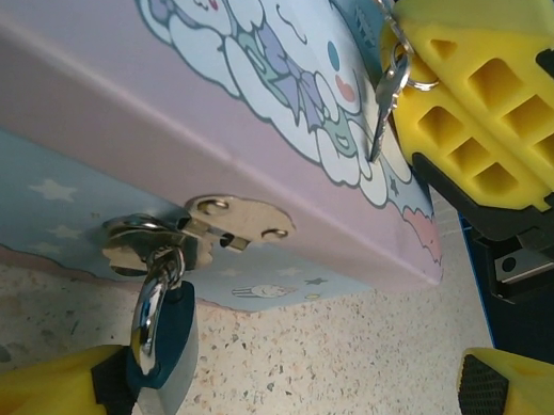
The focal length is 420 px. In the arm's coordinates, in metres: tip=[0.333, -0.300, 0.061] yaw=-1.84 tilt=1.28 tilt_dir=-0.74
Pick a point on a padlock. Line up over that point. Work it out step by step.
Padlock: at (167, 350)
Spot straight below the gripper: (146, 386)
Error right in the image: about -0.025 m, ignoring height (the point only appears right of the landing spot because of the viewpoint)
Error up in the image: about 0.000 m
Image right, in the arm's axes = (cos(yaw), sin(yaw)) = (cos(-1.84), sin(-1.84)) = (-0.266, -0.964)
Image up, in the arm's axes = (-sin(yaw), cos(yaw)) = (0.964, -0.266)
Move = error right * image right + error up * image up = -0.025 * (-0.266, -0.964) + 0.000 * (0.964, -0.266) = (0.007, 0.024) m
Goal = tip + move = (0.333, -0.300) + (0.007, 0.024) = (0.340, -0.276) m
Distance to move = sqrt(0.007^2 + 0.024^2) = 0.025 m
Lined up to begin with (within 0.02 m)? 0.025 >= 0.02, so no
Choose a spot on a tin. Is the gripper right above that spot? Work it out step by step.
Tin: at (266, 67)
Spot straight below the gripper: (146, 386)
Error right in the image: about -0.046 m, ignoring height (the point only appears right of the landing spot because of the viewpoint)
Error up in the image: about 0.038 m
Image right, in the arm's axes = (cos(yaw), sin(yaw)) = (cos(-1.84), sin(-1.84)) = (-0.266, -0.964)
Image up, in the arm's axes = (-sin(yaw), cos(yaw)) = (0.964, -0.266)
Move = error right * image right + error up * image up = -0.046 * (-0.266, -0.964) + 0.038 * (0.964, -0.266) = (0.049, 0.034) m
Goal = tip + move = (0.333, -0.300) + (0.049, 0.034) = (0.382, -0.266) m
Distance to move = sqrt(0.049^2 + 0.034^2) = 0.060 m
Lined up (within 0.02 m)? 0.060 >= 0.02, so no
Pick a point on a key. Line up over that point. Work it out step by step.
Key: at (388, 94)
Spot straight below the gripper: (146, 386)
Error right in the image: about -0.007 m, ignoring height (the point only appears right of the landing spot because of the viewpoint)
Error up in the image: about 0.062 m
Image right, in the arm's axes = (cos(yaw), sin(yaw)) = (cos(-1.84), sin(-1.84)) = (-0.266, -0.964)
Image up, in the arm's axes = (-sin(yaw), cos(yaw)) = (0.964, -0.266)
Move = error right * image right + error up * image up = -0.007 * (-0.266, -0.964) + 0.062 * (0.964, -0.266) = (0.062, -0.010) m
Goal = tip + move = (0.333, -0.300) + (0.062, -0.010) = (0.395, -0.310) m
Distance to move = sqrt(0.062^2 + (-0.010)^2) = 0.063 m
Lined up to begin with (within 0.02 m)? 0.063 >= 0.02, so no
